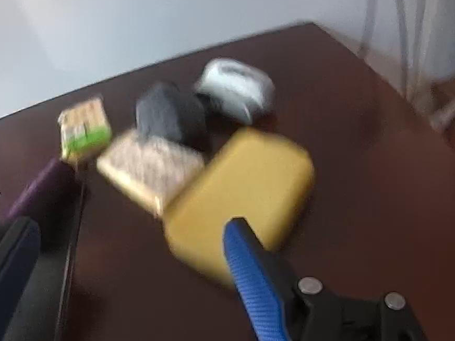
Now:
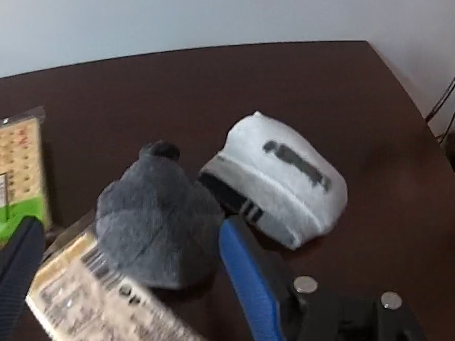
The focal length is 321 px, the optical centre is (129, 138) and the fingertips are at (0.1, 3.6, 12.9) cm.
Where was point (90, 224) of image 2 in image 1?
[133, 126]
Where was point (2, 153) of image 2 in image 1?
[80, 116]
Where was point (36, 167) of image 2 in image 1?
[101, 115]
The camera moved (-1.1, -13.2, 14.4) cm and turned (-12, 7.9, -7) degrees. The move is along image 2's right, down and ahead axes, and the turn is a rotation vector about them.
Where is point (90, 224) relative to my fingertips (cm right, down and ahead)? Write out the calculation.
Same point in image 1: (133, 126)
Lens distortion: small
Corrected for the turn = (133, 126) rotated by (12, -7.9, 7) degrees = (94, 55)
Shift in y = 55 - 224 = -169 px
Pixels from centre = 55 - 138 = -83 px
Depth = (focal length · move down - pixels from centre · move ahead) / shift = (321 · (-13.2) - (-83) · 14.4) / (-169) = (-4237.2 - (-1195.2)) / (-169) = -3042 / (-169) = 18.0 cm
Right of the camera ≈ -2.3 cm
Down from the camera ≈ 5.0 cm
From the fingertips = (right, down, depth) - fingertips = (-2.3, 5.0, 18.0) - (0.1, 3.6, 12.9) = (-2.4, 1.4, 5.1) cm
Between the fingers? no
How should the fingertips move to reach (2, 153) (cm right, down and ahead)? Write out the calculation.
Same point in image 1: (80, 116)
Lens distortion: small
Corrected for the turn = (80, 116) rotated by (12, -7.9, 7) degrees = (38, 35)
Shift in y = 35 - 153 = -118 px
Pixels from centre = 35 - 138 = -103 px
Depth = (focal length · move down - pixels from centre · move ahead) / shift = (321 · (-13.2) - (-103) · 14.4) / (-118) = (-4237.2 - (-1483.2)) / (-118) = -2754 / (-118) = 23.3 cm
Right of the camera ≈ -9.8 cm
Down from the camera ≈ 1.1 cm
From the fingertips = (right, down, depth) - fingertips = (-9.8, 1.1, 23.3) - (0.1, 3.6, 12.9) = (-9.9, -2.5, 10.4) cm
Between the fingers? no
